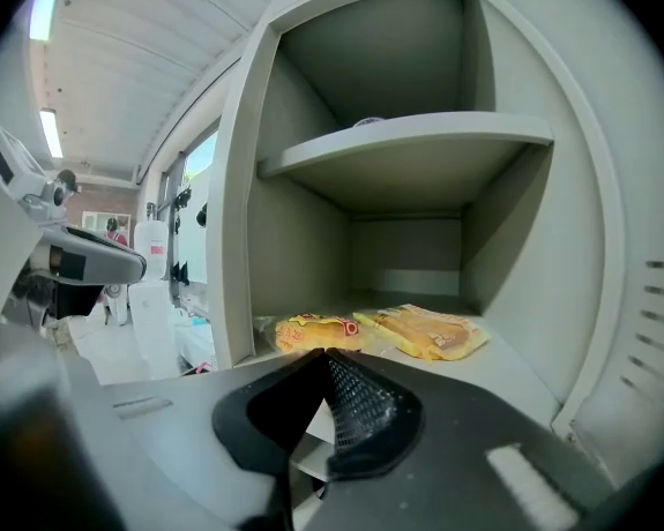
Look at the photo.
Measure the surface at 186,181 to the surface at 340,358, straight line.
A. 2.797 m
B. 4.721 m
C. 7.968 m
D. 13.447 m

A.

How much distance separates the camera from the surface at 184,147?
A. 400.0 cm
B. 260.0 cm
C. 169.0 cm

C.

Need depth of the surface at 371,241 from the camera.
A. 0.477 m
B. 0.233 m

A.

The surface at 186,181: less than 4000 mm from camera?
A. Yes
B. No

A.

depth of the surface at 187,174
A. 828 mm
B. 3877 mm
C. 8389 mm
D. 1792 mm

D.

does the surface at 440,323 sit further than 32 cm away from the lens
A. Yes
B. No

B.

